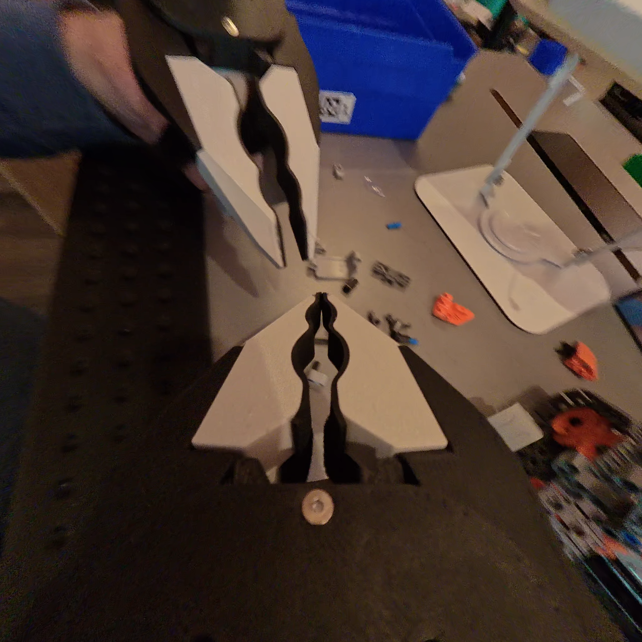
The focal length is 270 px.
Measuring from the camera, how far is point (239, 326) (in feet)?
0.707

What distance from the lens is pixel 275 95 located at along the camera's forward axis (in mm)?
143

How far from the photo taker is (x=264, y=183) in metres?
0.187

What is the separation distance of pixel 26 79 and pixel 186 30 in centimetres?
13.4

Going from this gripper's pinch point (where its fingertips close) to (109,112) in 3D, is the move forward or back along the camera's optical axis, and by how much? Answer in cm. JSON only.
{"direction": "forward", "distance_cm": 3.1}

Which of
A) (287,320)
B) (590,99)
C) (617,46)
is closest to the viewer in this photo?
(287,320)

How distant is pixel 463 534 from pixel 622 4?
0.300 m

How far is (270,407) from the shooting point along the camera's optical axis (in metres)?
0.072

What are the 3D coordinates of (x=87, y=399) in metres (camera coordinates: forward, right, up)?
(0.158, -0.137, -0.046)

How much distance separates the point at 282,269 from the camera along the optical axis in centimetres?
24.6

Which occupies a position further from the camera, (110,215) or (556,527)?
(110,215)

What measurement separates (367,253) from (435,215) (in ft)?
0.355

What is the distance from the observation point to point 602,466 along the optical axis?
0.149 meters

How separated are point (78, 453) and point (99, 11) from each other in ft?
0.818

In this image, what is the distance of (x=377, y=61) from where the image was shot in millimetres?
276

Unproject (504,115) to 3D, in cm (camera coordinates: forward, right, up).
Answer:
(46.0, 31.4, 35.1)

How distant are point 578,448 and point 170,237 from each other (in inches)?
13.13

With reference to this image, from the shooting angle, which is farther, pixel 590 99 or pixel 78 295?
pixel 590 99

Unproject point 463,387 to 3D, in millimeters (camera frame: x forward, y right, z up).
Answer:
(232, 123, -57)

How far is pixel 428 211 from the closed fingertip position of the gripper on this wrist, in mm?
238

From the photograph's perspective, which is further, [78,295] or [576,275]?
[576,275]

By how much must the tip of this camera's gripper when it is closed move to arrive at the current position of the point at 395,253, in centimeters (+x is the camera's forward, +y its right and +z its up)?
(12.9, 7.7, 5.5)

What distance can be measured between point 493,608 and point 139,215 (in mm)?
277

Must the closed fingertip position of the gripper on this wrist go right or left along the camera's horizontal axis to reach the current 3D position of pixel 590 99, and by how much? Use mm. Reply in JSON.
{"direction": "right", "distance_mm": 1439}

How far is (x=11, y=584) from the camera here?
0.403ft

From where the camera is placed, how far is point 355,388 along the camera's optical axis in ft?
0.257

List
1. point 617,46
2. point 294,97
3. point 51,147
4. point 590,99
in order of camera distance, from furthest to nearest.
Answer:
1. point 590,99
2. point 51,147
3. point 617,46
4. point 294,97
